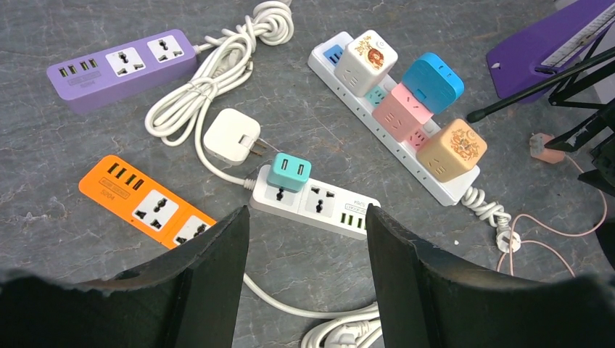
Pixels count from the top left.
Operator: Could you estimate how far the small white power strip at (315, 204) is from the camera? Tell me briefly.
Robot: About 37.6 cm from the camera.
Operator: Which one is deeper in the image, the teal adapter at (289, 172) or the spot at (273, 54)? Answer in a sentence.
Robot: That would be the spot at (273, 54).
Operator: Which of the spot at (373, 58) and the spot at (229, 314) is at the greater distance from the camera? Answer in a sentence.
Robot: The spot at (373, 58), it's more distant.
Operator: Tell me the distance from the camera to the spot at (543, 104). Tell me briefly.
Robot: 60.5 cm or so.
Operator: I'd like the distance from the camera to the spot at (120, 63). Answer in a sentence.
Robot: That's 36.8 cm.
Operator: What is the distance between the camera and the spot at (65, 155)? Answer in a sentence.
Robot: It's about 34.7 cm away.
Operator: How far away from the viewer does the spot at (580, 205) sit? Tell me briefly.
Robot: Looks like 54.0 cm.
